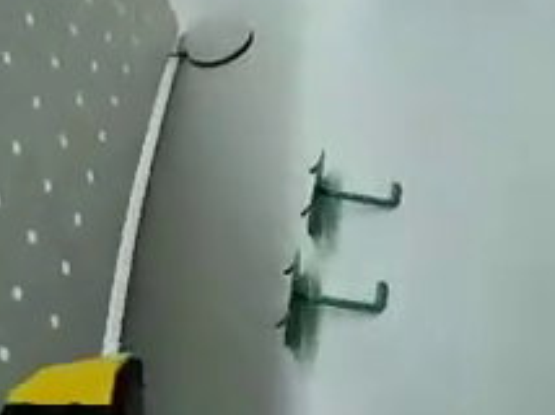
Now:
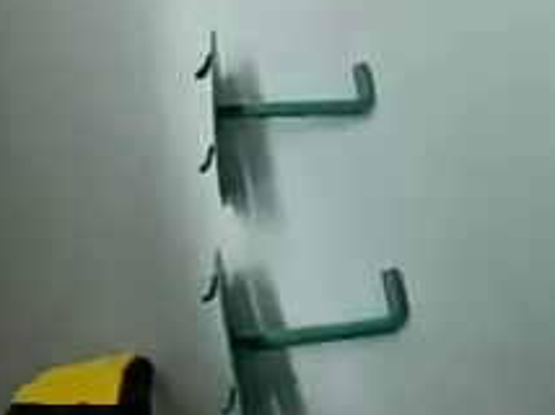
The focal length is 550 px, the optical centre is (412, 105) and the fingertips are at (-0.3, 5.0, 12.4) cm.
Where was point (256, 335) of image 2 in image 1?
[306, 296]
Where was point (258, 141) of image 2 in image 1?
[334, 212]
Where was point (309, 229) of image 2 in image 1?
[350, 260]
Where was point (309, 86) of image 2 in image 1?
[367, 189]
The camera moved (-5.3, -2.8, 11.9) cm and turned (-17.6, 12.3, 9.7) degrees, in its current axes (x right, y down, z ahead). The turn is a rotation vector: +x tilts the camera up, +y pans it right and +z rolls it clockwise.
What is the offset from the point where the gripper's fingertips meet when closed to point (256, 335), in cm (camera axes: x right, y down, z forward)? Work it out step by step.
In image 1: (306, 296)
Lens distortion: noticeable, but triangulation still works here
With the camera's turn undone = (306, 296) rotated by (17.6, -12.3, -9.7) degrees = (207, 151)
Shift in y = 151 - 335 = -184 px
Pixels from centre = 151 - 105 = 46 px
Depth = (focal length * move down - pixels from centre * move ahead) / shift = (550 * (-2.8) - 46 * 11.9) / (-184) = (-1540 - 547.4) / (-184) = -2087.4 / (-184) = 11.3 cm
Right of the camera: about -3.6 cm
Down from the camera: about 5.3 cm
From the fingertips = (right, down, depth) - fingertips = (-3.6, 5.3, 11.3) - (-0.3, 5.0, 12.4) = (-3.3, 0.3, -1.1) cm
Between the fingers? maybe
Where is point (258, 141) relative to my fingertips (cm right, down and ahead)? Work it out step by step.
In image 1: (334, 212)
Lens distortion: small
With the camera's turn undone = (334, 212) rotated by (17.6, -12.3, -9.7) degrees = (216, 65)
Shift in y = 65 - 141 = -76 px
Pixels from centre = 65 - 105 = -40 px
Depth = (focal length * move down - pixels from centre * move ahead) / shift = (550 * (-2.8) - (-40) * 11.9) / (-76) = (-1540 - (-476)) / (-76) = -1064 / (-76) = 14.0 cm
Right of the camera = (x - centre x) * depth / focal length = (258 - 412) * 14.0 / 550 = -3.9 cm
Down from the camera = (y - centre y) * depth / focal length = (141 - 105) * 14.0 / 550 = 0.9 cm
From the fingertips = (right, down, depth) - fingertips = (-3.9, 0.9, 14.0) - (-0.3, 5.0, 12.4) = (-3.6, -4.1, 1.6) cm
Between the fingers? no
